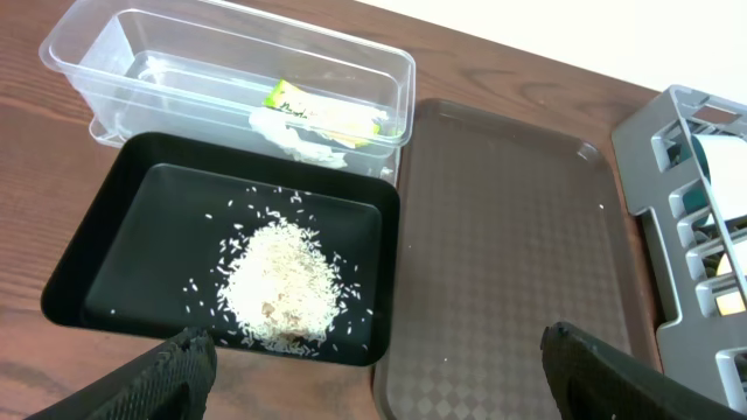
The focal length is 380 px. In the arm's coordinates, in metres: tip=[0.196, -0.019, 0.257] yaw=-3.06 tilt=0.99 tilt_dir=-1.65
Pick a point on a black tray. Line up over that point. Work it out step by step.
Black tray: pixel (144, 246)
Going straight down, the gripper lands at: (297, 400)
Offset right in the picture ~ -0.154 m
Offset up in the picture ~ 0.124 m
Picture right, in the arm's axes = (cos(yaw), sin(yaw)) = (cos(-3.06), sin(-3.06)) = (-0.997, -0.082)
Picture up, in the arm's axes = (-sin(yaw), cos(yaw)) = (0.082, -0.997)
Move = offset right * picture right + offset up * picture up = -0.154 * (-0.997, -0.082) + 0.124 * (0.082, -0.997) = (0.164, -0.111) m
Target = tip + move = (0.196, -0.019) + (0.164, -0.111) = (0.360, -0.130) m
Length of the move = sqrt(0.164**2 + (-0.111)**2) = 0.198 m
Lined up to begin with (within 0.02 m)? 0.198 >= 0.02, so no
